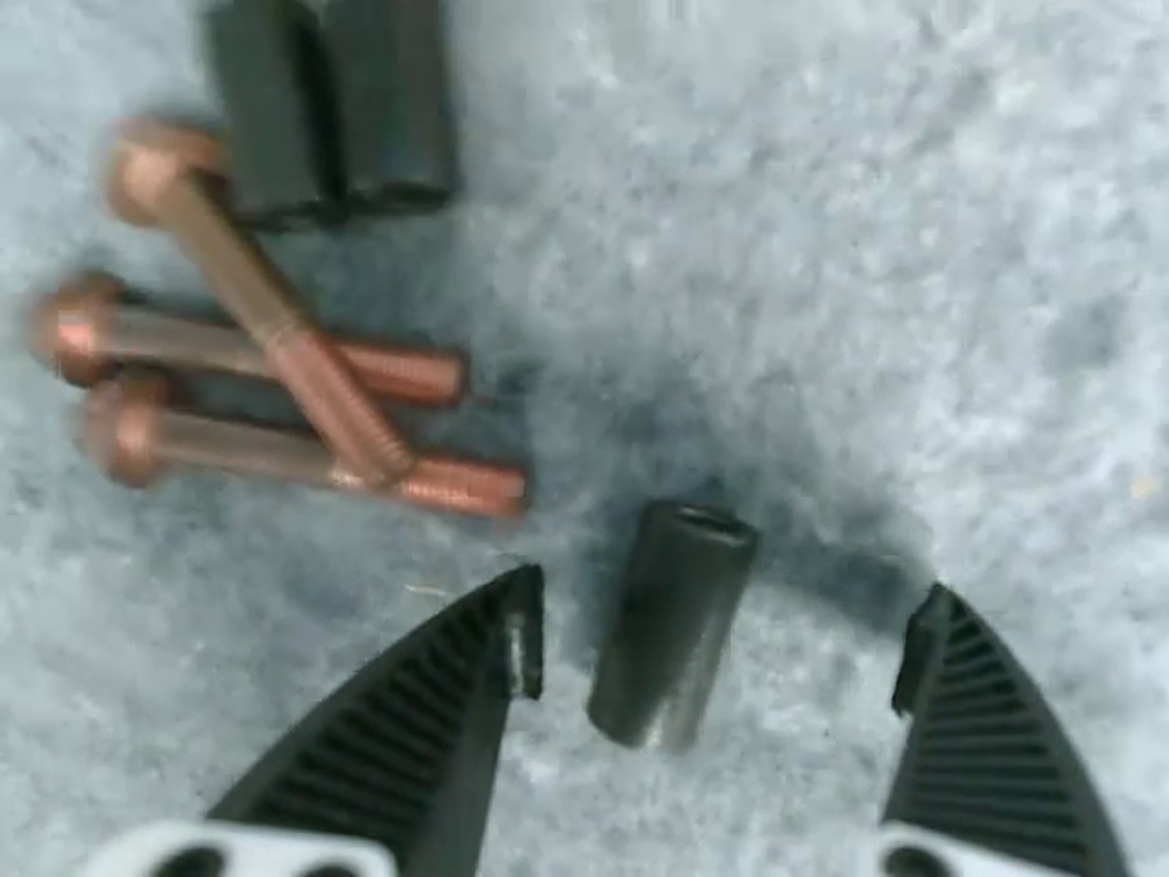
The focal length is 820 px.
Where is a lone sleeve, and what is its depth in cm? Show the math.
Location: (669, 622)
Endpoints: (627, 746), (707, 509)
Size in pixels = √((707 − 627)² + (746 − 509)²) = 250 px
True size ≈ 3.6 cm
Depth = focal length × true size ÷ size in pixels = 820 × 3.6 ÷ 250 = 11.8 cm
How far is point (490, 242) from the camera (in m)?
0.131
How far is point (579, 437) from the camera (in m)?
0.130
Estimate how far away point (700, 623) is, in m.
0.116
